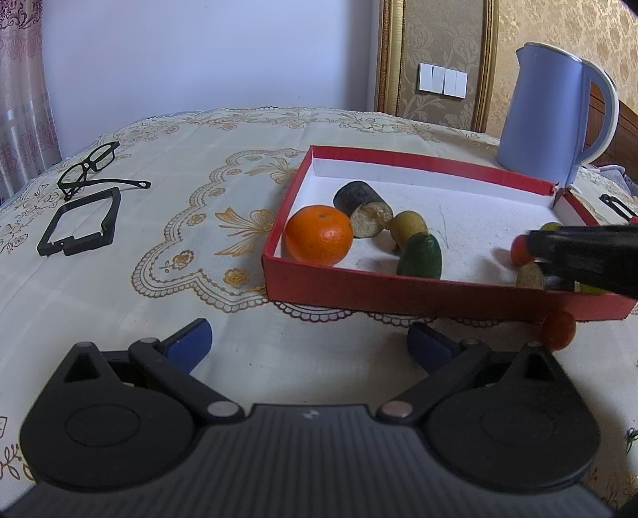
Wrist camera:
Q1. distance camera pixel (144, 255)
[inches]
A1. 8.0 inches

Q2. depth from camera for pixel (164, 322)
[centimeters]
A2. 15.4 centimeters

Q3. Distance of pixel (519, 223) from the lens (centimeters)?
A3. 25.0 centimeters

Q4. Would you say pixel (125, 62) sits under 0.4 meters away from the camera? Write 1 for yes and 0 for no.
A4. 0

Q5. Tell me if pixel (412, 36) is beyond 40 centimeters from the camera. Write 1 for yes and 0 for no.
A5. 1

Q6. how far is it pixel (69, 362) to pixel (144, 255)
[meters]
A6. 0.150 meters

